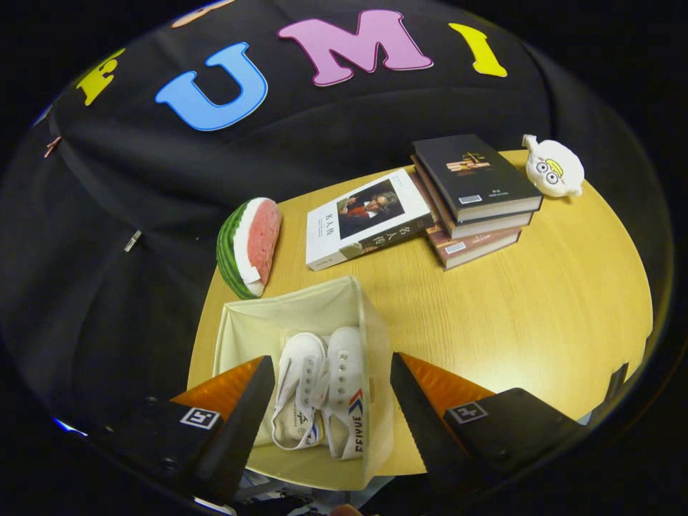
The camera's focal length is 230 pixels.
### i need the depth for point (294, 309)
26.9 centimeters

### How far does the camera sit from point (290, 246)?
58.1 centimeters

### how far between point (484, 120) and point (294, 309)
82.0 centimeters

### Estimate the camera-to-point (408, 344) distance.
33.8 centimeters

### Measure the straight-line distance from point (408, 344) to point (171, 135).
87.6 centimeters

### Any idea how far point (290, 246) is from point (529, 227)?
56.0 centimeters

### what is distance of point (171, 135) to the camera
47.8 centimeters

